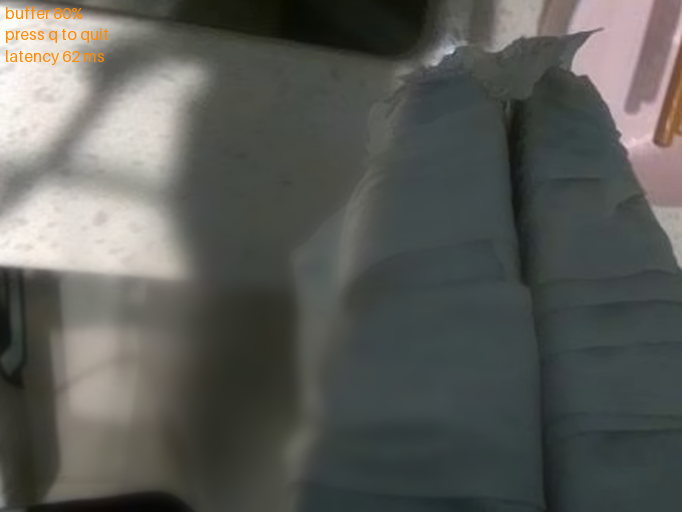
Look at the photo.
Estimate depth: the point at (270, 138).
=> 16.0 in.
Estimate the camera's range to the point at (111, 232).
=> 15.9 in.
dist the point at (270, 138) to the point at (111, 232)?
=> 2.8 in.
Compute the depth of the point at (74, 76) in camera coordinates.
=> 15.0 in.
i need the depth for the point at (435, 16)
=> 16.2 in.
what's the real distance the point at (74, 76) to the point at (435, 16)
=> 5.7 in.
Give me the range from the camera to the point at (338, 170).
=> 16.4 in.
